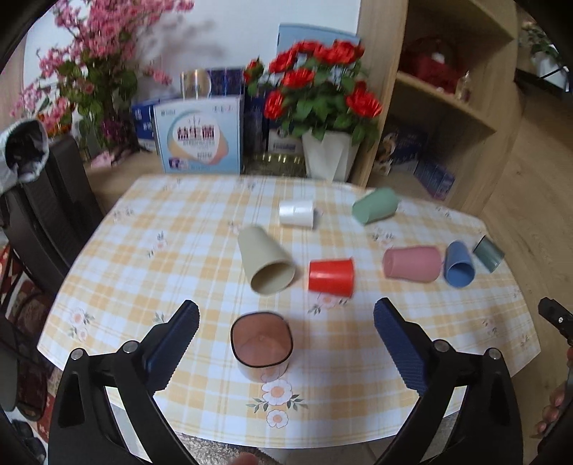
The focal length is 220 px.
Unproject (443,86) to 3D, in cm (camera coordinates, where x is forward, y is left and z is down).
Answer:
(46.5, -53.5, -51.4)

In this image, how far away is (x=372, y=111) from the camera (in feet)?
1.23

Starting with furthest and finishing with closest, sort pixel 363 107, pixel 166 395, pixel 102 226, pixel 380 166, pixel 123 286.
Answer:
pixel 380 166 > pixel 102 226 > pixel 363 107 > pixel 123 286 > pixel 166 395

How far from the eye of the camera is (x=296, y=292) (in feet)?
1.15

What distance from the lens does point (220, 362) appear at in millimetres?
254

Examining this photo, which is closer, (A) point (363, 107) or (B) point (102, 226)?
(A) point (363, 107)

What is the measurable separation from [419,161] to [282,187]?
0.65 meters

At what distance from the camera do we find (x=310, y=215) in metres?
0.42

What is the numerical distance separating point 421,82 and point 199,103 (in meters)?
0.59

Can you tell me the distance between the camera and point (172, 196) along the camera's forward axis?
1.659ft

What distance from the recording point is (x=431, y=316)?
32.4 centimetres

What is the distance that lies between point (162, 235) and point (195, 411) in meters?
0.34

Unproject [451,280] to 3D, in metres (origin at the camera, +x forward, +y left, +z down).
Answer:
(0.381, -0.368, 0.095)

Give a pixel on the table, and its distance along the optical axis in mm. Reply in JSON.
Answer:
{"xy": [107, 287], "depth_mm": 300}

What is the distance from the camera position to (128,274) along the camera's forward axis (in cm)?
32.8

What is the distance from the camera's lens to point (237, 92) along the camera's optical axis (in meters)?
0.57

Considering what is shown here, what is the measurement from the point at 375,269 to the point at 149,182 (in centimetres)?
63.7

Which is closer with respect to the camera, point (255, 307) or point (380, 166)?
point (255, 307)
